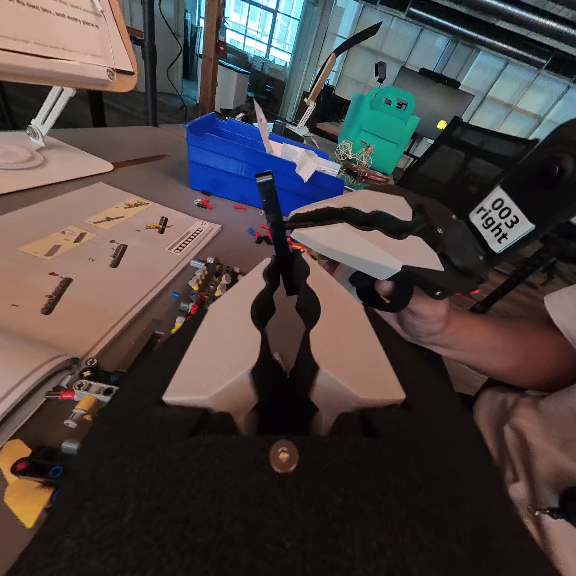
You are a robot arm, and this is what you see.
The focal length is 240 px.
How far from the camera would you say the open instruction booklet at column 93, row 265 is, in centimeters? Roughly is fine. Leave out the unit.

25

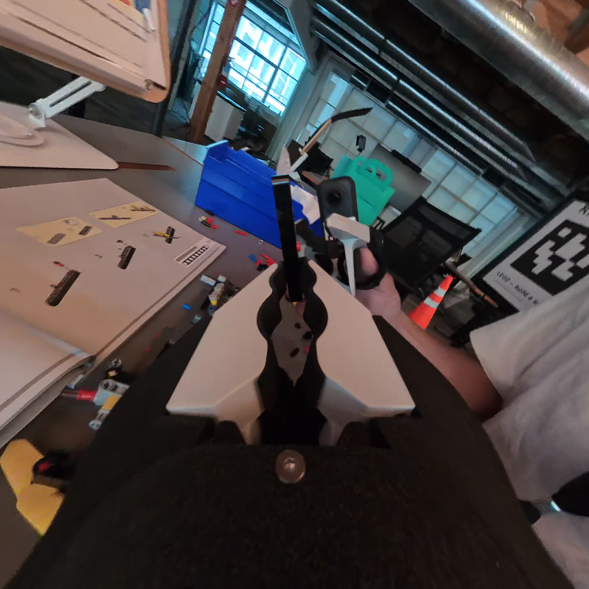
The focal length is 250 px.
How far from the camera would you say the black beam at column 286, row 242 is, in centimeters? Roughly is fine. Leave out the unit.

13

